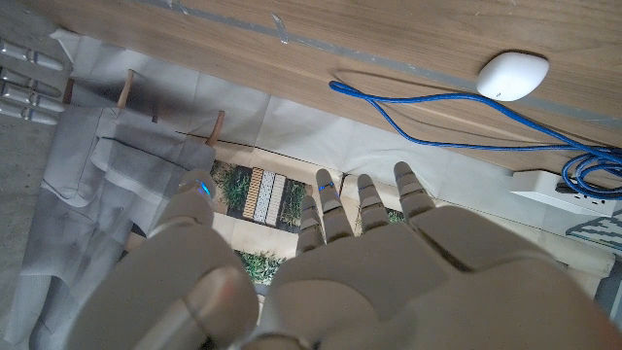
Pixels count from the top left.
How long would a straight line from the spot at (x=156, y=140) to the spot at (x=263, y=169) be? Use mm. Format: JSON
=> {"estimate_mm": 354}
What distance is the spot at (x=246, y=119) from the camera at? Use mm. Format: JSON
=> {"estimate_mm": 611}
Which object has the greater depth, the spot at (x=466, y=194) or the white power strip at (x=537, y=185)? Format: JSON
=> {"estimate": "spot at (x=466, y=194)"}
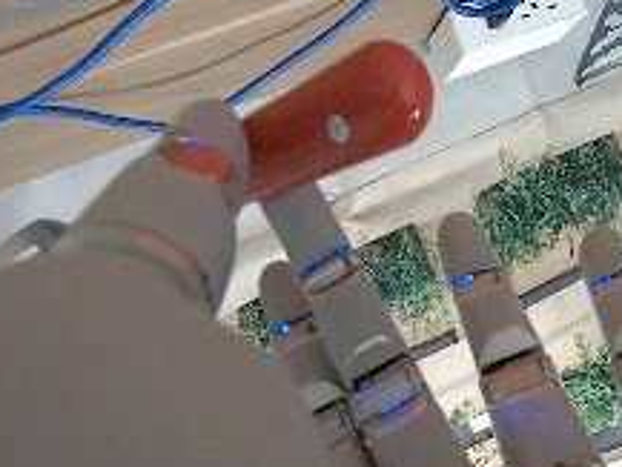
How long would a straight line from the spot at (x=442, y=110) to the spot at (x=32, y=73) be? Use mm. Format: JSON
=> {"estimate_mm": 427}
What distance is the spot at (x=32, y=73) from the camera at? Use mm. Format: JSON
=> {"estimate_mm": 469}
